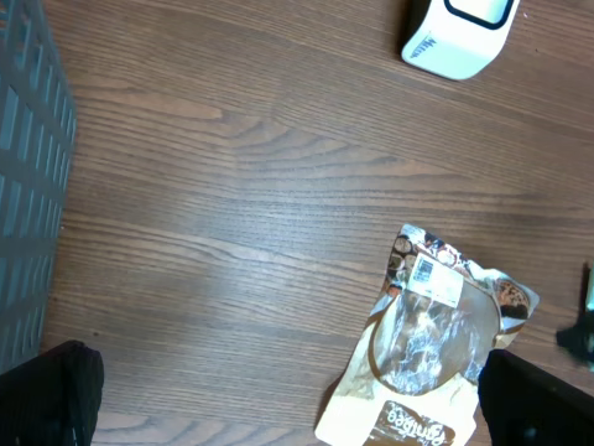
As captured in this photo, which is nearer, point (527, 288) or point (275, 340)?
point (275, 340)

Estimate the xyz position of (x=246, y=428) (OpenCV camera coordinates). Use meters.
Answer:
(-0.046, 0.188, 0.366)

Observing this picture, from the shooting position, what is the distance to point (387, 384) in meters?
0.406

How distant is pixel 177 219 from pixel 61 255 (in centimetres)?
10.0

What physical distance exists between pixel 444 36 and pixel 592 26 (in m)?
0.278

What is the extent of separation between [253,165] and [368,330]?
0.199 meters

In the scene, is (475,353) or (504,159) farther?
(504,159)

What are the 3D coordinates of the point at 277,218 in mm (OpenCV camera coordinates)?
(-19, -4, 388)

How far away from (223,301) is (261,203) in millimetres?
98

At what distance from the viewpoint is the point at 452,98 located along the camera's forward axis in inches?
17.85

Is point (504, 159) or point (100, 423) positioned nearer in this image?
point (100, 423)

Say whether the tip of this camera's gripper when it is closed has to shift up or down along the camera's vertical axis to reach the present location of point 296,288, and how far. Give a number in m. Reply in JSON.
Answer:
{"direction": "down", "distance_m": 0.029}

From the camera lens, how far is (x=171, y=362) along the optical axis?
0.352 metres

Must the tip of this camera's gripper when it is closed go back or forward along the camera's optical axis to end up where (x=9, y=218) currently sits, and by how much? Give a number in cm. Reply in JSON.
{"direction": "forward", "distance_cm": 9.3}

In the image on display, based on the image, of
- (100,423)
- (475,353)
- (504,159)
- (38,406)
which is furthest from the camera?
(504,159)

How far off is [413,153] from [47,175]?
1.120 ft

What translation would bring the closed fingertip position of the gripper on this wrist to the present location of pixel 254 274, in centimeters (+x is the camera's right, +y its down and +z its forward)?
(-3.7, 1.4, 28.3)

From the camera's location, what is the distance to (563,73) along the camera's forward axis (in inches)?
19.73

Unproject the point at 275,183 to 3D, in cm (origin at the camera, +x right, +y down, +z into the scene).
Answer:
(-2.1, -3.8, 39.0)

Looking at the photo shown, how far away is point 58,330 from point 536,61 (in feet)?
1.936

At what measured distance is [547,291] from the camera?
470mm

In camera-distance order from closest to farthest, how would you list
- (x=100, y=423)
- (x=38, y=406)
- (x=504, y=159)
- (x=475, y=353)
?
(x=38, y=406)
(x=100, y=423)
(x=475, y=353)
(x=504, y=159)

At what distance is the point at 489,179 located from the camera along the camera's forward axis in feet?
1.506

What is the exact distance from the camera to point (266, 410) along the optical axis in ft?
1.220

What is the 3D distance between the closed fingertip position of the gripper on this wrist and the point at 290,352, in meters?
0.300

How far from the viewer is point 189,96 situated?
1.228ft

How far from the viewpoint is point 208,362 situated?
1.184ft
